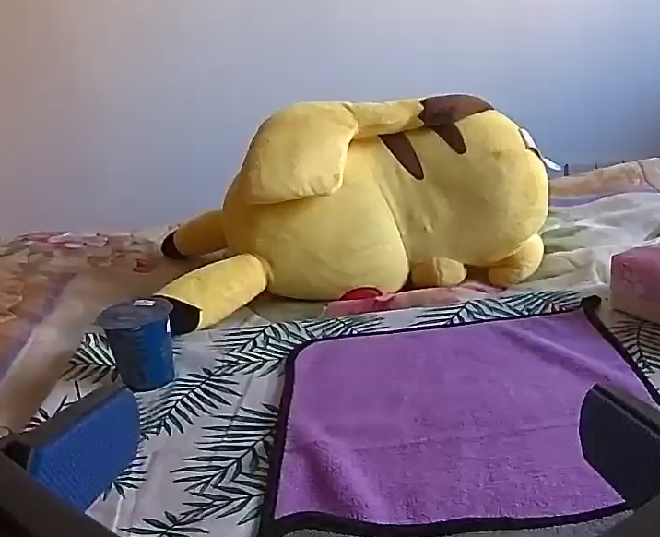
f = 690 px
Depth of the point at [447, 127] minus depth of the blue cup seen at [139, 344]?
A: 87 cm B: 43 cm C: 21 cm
C
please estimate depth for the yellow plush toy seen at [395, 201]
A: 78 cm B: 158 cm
A
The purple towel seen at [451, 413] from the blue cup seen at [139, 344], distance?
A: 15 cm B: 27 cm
B
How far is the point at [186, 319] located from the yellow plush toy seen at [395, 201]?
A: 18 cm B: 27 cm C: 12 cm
B
